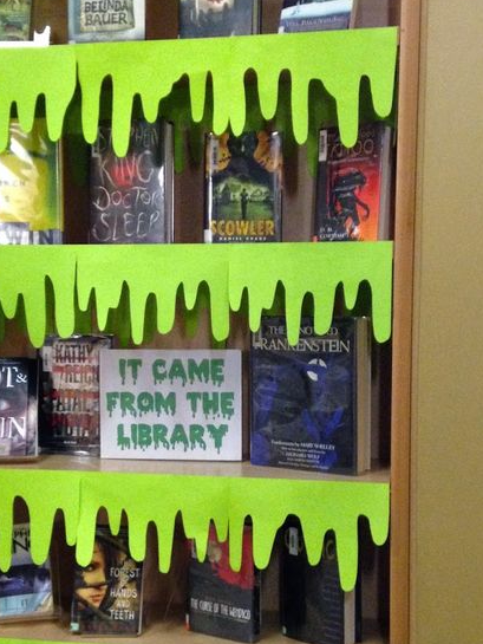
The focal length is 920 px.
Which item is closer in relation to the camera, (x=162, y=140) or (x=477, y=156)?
(x=477, y=156)

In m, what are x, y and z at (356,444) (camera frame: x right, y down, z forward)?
(0.18, 0.20, 1.47)

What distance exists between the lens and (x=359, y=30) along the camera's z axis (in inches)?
55.5

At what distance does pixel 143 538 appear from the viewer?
147 centimetres

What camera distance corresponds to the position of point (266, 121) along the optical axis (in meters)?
1.60

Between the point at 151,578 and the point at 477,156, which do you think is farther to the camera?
the point at 151,578

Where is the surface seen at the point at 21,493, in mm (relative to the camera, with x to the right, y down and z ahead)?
(-362, 282, 1482)

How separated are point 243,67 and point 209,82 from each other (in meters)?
0.17

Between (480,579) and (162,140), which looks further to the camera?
(162,140)

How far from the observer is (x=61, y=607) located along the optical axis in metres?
1.67

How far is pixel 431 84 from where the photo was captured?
1.32 metres

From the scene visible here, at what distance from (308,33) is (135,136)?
35cm

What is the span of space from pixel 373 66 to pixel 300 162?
311mm

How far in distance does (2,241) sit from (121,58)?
365 mm

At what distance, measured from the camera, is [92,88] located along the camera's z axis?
147 cm

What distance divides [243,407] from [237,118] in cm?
52

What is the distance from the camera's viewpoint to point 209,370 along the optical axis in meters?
1.59

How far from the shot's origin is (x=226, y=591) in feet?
4.97

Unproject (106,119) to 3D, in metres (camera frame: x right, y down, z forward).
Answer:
(-0.24, -0.36, 1.64)

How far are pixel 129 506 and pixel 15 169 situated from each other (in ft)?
1.98

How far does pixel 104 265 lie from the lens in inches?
57.5
